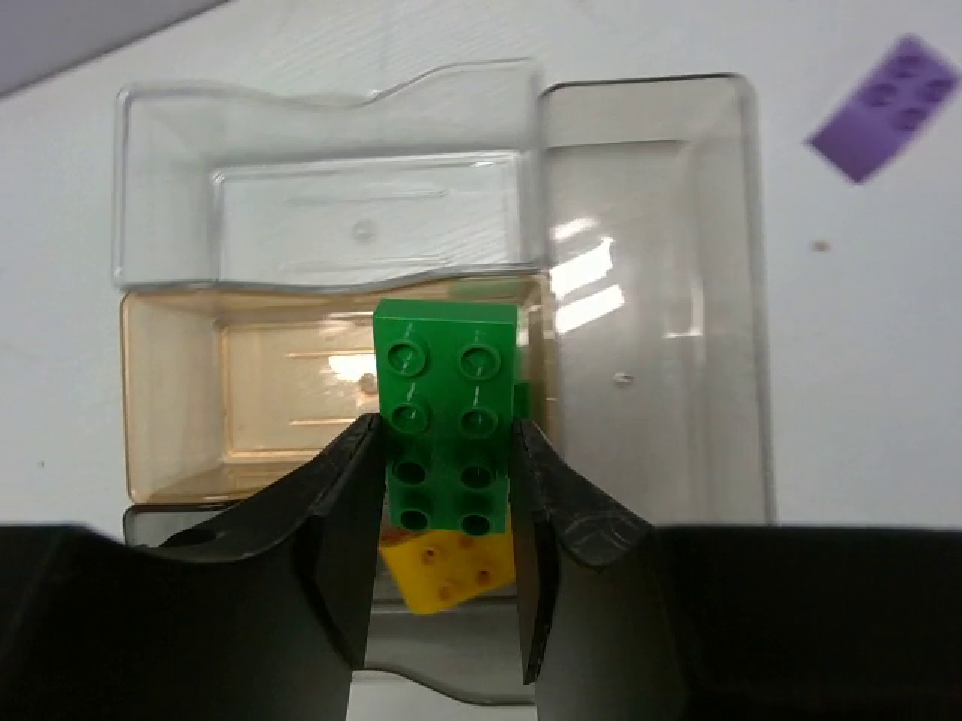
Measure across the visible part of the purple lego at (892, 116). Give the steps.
True span ~ 3.3 cm
Opposite edges: (859, 86), (914, 137)
Apparent span = sqrt((914 - 859)**2 + (137 - 86)**2) = 75 px
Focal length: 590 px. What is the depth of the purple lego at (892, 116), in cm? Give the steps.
Distance = focal length * true span / apparent span = 590 * 3.3 / 75 = 26.0 cm
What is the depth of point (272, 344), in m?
0.281
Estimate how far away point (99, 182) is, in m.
0.286
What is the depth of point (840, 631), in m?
0.030
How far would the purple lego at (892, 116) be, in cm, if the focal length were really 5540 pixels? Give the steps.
Distance = focal length * true span / apparent span = 5540 * 3.3 / 75 = 243.8 cm
